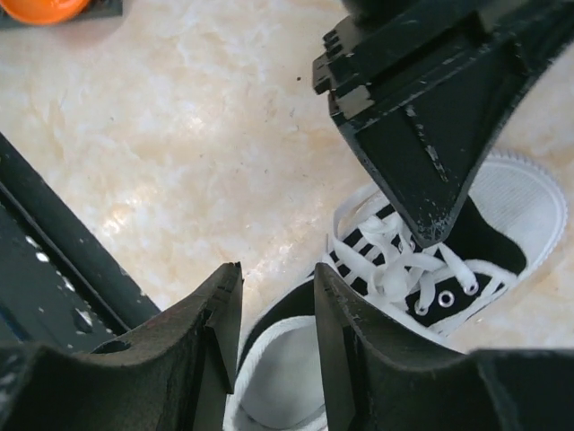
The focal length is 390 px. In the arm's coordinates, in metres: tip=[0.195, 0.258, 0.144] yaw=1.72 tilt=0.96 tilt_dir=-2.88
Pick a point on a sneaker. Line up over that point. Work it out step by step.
Sneaker: pixel (431, 285)
Going straight down, the gripper lands at: (308, 261)
Error right in the image ~ 0.074 m
Error up in the image ~ -0.011 m
Image right, in the arm's axes = (cos(yaw), sin(yaw)) = (cos(1.72), sin(1.72)) = (-0.149, 0.989)
Image up, in the arm's axes = (-sin(yaw), cos(yaw)) = (-0.989, -0.149)
Move = error right * image right + error up * image up = 0.074 * (-0.149, 0.989) + (-0.011) * (-0.989, -0.149) = (0.000, 0.075) m
Goal = tip + move = (0.195, 0.258) + (0.000, 0.075) = (0.195, 0.333) m
Length of the move = sqrt(0.000**2 + 0.075**2) = 0.075 m
Lined up before the move (within 0.02 m)? 0.075 >= 0.02, so no
